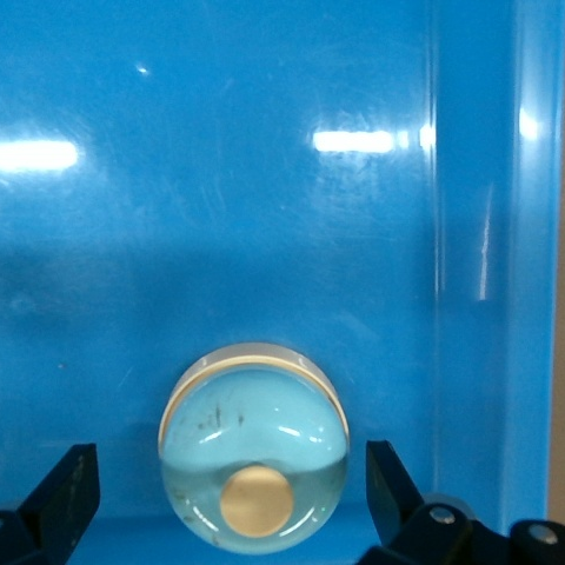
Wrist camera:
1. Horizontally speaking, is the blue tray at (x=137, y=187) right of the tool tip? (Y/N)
N
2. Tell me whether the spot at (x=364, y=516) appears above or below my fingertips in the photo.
below
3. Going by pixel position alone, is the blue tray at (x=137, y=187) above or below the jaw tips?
above
